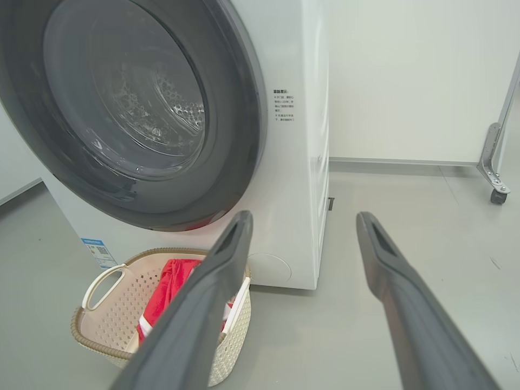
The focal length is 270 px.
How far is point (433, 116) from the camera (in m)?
0.935
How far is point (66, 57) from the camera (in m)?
0.426
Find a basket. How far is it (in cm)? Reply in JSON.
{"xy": [102, 325], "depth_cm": 49.2}
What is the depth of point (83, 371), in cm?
52.0
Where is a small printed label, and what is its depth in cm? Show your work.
Pixel: (95, 245)
Opposite edges: (90, 239), (110, 267)
Span in pixels = √((110 − 90)² + (267 − 239)²) = 34 px
Physical span ≈ 9.1 cm
Depth = focal length × physical span / span in pixels = 270 × 9.1 / 34 = 72.3 cm
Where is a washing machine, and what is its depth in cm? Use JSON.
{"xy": [162, 92], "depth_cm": 44.3}
